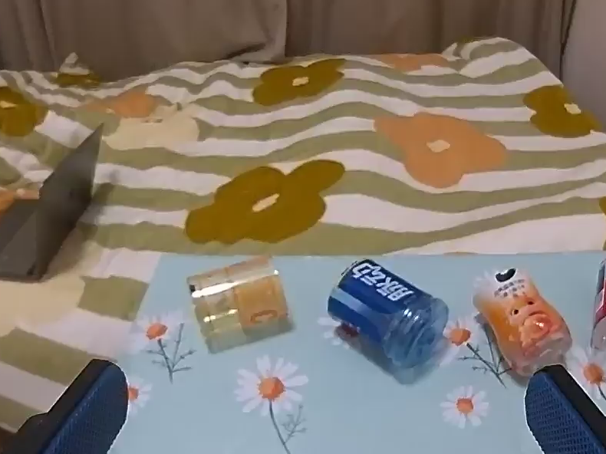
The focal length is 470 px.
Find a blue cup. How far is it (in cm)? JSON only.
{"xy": [387, 314], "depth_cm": 36.9}
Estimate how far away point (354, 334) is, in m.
0.42
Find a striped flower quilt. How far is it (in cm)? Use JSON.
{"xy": [294, 144], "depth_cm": 101.7}
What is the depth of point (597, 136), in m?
0.98
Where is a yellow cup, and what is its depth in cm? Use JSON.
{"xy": [240, 301], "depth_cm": 39.8}
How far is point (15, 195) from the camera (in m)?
0.95
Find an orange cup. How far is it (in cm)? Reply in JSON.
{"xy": [523, 320], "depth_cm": 35.7}
